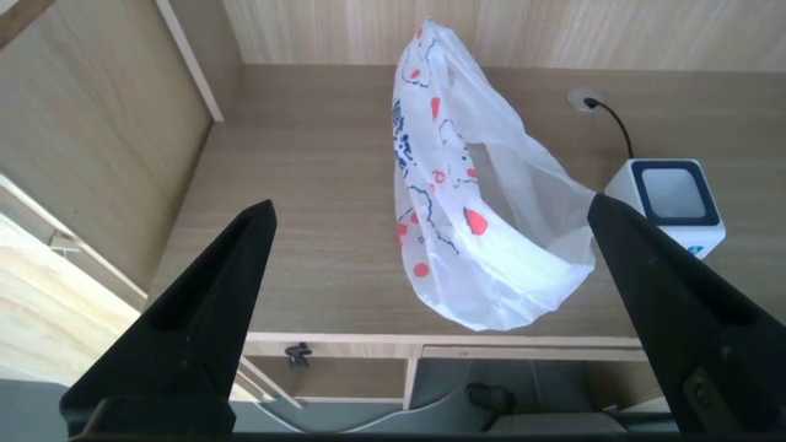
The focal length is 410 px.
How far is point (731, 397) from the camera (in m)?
0.07
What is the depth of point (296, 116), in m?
0.64
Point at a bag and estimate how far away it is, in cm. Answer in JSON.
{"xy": [520, 247], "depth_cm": 37.0}
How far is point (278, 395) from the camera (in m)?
1.07
